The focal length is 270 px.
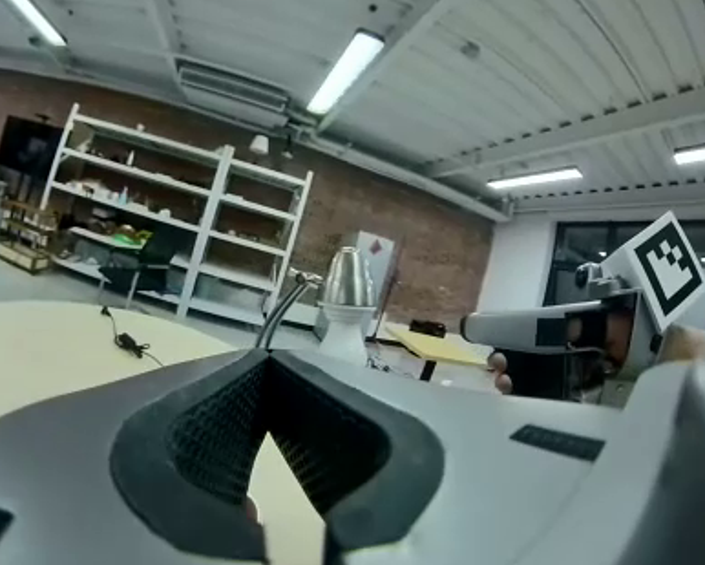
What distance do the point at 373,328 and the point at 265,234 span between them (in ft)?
6.847

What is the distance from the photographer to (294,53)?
1.941 m

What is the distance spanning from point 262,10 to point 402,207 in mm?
3308

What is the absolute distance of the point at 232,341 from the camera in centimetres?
257.5

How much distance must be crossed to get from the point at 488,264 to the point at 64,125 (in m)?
7.232

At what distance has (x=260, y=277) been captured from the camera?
132.64 inches

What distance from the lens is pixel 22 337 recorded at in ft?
1.202

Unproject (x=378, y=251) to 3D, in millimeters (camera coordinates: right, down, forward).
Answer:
(340, -385, 3586)

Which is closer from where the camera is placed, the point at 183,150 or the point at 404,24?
the point at 404,24

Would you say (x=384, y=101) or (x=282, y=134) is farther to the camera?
(x=282, y=134)

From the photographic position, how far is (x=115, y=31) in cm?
135.9

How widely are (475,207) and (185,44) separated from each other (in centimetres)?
468.6

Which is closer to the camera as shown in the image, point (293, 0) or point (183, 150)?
point (293, 0)

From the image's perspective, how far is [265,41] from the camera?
69.27 inches

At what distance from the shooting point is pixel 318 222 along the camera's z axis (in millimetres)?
3713

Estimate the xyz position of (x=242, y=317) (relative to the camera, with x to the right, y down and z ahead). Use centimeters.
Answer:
(-119.6, 42.4, 294.2)

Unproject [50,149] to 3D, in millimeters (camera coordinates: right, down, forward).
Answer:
(-3464, -1418, 1685)

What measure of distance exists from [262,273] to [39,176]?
124.93 inches

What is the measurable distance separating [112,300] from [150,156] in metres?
1.859

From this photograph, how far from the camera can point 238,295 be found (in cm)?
323.4

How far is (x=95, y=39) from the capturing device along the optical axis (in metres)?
1.334
